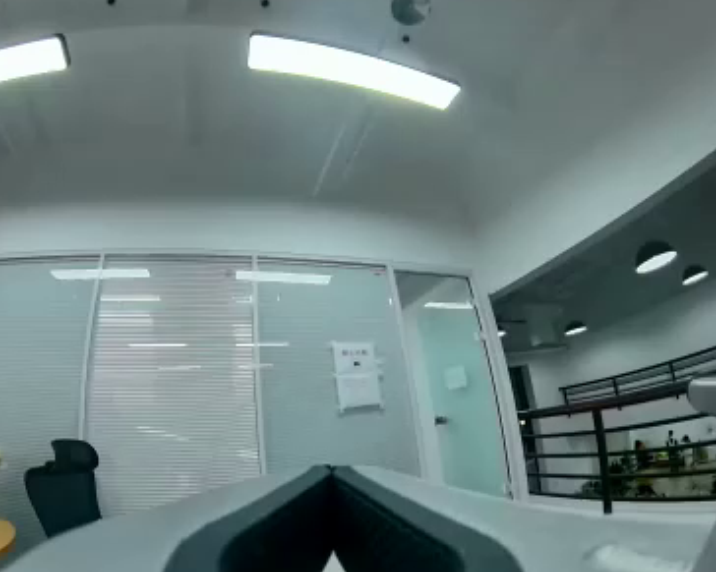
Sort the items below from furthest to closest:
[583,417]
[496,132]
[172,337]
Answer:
[583,417] > [496,132] > [172,337]

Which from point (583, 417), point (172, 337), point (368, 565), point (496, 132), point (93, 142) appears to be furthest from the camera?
point (583, 417)

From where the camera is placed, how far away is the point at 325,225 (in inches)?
93.94

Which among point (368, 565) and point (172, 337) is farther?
point (172, 337)

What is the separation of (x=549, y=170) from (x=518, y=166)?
355 millimetres

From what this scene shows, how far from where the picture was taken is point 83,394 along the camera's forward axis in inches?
48.35

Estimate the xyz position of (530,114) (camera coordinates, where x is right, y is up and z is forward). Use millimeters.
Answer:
(1517, 1523, 2317)

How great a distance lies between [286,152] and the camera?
2.568 m

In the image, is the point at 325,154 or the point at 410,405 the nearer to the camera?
the point at 410,405

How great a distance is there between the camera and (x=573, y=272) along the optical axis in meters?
4.569

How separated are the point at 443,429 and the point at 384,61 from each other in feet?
10.261

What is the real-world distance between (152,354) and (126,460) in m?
0.644

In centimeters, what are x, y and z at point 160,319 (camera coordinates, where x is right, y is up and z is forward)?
(-122.7, -18.6, 160.7)

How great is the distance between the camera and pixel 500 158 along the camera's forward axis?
2.691 meters

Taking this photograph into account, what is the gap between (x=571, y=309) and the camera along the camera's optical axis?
5.625m

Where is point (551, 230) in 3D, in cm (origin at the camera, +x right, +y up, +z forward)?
(153.9, 46.3, 218.8)

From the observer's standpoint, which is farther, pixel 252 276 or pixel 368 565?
pixel 252 276

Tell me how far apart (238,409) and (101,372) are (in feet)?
2.875

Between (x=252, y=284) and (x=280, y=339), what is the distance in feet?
1.416

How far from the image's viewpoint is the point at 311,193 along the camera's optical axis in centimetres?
247.4

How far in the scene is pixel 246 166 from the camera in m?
2.346

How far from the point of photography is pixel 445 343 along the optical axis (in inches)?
114.98

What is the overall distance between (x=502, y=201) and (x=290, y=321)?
2232mm
